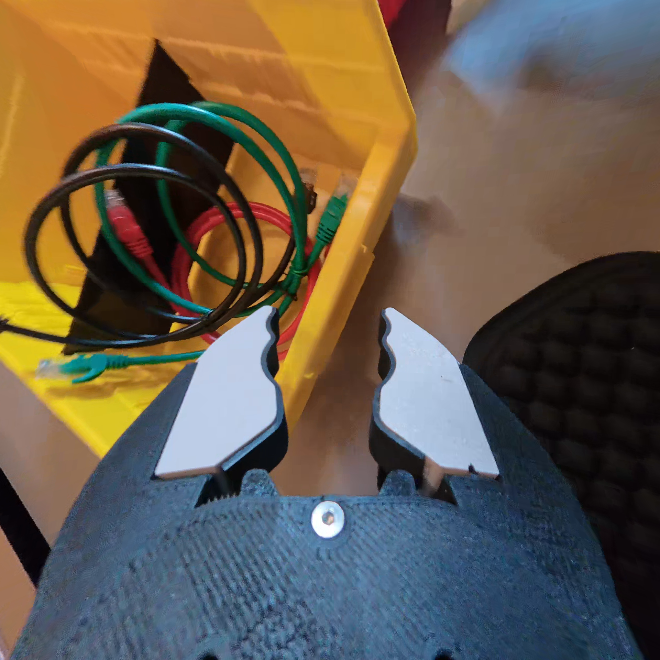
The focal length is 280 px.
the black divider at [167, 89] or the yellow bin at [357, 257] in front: The yellow bin.
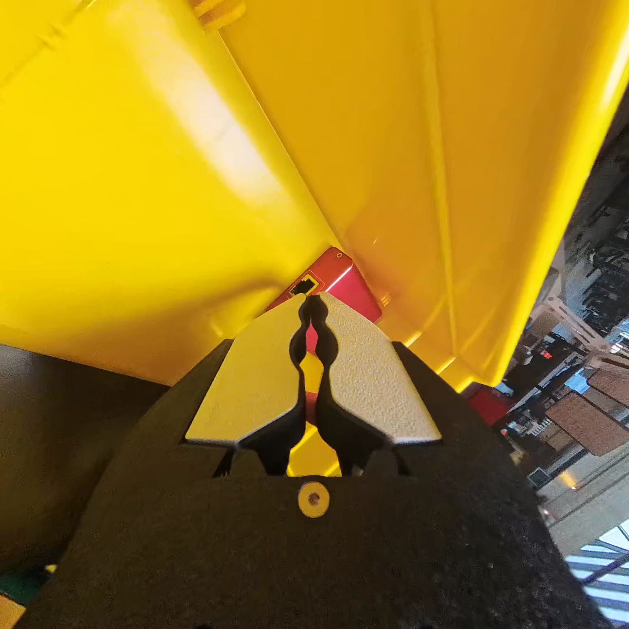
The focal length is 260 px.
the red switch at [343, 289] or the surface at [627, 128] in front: The red switch at [343, 289].
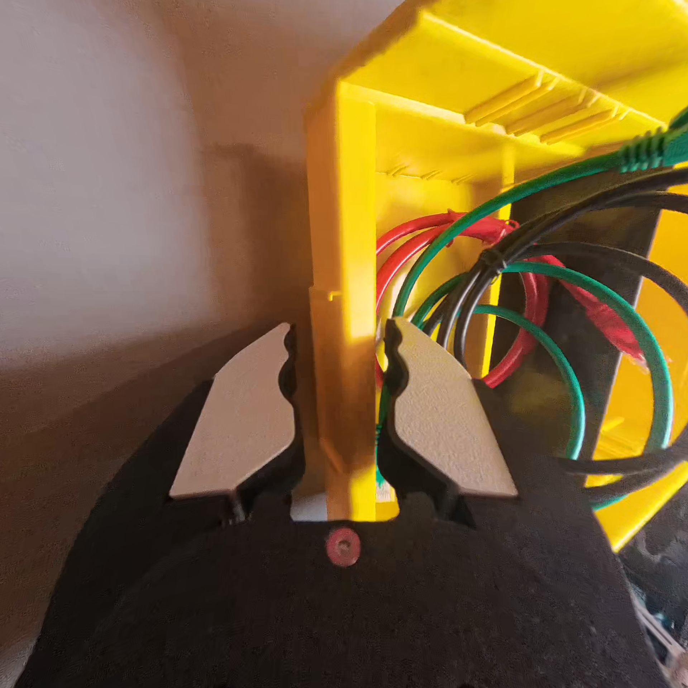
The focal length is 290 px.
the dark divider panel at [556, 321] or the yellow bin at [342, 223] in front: The yellow bin.
